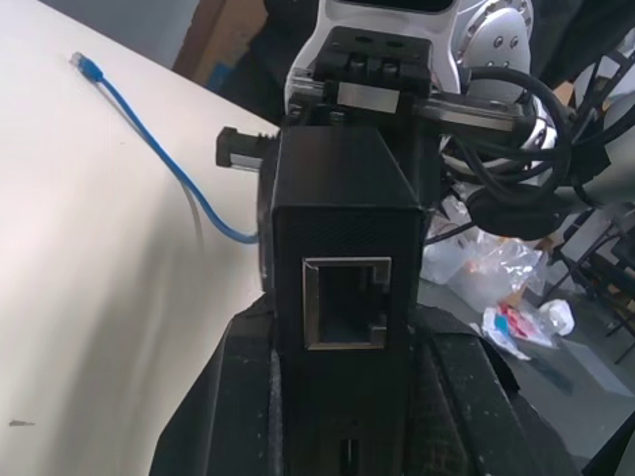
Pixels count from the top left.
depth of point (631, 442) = 32 centimeters
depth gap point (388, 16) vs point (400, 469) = 9 centimeters
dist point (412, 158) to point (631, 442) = 27 centimeters
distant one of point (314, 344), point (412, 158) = point (412, 158)
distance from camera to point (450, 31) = 18 centimeters
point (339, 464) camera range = 8 centimeters
